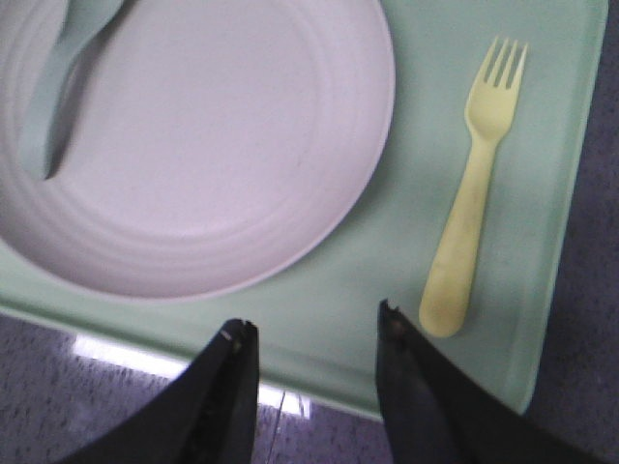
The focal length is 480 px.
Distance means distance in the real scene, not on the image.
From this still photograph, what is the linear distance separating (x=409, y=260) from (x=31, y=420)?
21.1 cm

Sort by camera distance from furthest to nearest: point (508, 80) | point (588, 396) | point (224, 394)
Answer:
point (508, 80) > point (588, 396) > point (224, 394)

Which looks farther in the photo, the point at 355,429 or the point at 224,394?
the point at 355,429

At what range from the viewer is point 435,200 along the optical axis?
0.820 feet

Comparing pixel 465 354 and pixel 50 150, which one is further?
pixel 50 150

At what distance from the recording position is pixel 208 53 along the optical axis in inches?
10.49

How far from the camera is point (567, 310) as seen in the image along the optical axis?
240mm

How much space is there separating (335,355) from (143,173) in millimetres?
140

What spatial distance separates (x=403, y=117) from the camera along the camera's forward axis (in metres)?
0.258

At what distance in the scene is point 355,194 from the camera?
0.737 ft

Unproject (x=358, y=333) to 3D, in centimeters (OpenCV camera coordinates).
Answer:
(2.6, 5.7, 24.2)

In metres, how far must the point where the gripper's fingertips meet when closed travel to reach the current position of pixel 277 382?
0.133

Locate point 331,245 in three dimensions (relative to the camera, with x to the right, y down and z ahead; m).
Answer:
(0.013, 0.013, 0.249)

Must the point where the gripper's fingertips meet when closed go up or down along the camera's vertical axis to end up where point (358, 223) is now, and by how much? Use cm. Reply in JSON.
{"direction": "up", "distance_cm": 3.0}

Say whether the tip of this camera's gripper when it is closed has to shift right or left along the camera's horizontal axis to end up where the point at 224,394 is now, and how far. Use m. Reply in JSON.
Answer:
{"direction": "left", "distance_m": 0.017}

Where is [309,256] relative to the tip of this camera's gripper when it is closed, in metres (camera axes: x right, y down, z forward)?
(-0.001, -0.013, 0.133)

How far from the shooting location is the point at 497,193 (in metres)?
0.249

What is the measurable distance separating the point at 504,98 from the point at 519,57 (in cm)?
2.6

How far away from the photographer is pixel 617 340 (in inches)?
9.31

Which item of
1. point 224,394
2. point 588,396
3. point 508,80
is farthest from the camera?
point 508,80

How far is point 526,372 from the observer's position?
0.754ft

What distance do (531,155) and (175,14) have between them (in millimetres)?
209

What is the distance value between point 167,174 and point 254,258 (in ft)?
0.229

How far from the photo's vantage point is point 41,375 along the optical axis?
0.818 ft

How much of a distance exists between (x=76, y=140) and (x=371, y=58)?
166mm

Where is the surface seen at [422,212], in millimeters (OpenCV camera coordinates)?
(61, -4, 249)

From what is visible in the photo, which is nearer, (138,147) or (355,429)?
(355,429)
